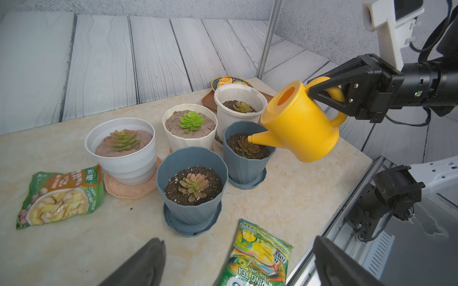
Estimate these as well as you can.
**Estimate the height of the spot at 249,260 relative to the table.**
about 27 mm

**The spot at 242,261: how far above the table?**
about 26 mm

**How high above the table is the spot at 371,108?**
about 300 mm

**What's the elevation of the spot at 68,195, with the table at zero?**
about 17 mm

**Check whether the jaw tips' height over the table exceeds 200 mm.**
yes

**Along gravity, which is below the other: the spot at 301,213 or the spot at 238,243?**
the spot at 301,213

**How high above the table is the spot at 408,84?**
about 335 mm

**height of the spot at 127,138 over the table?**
about 113 mm

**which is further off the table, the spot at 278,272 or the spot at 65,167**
the spot at 278,272

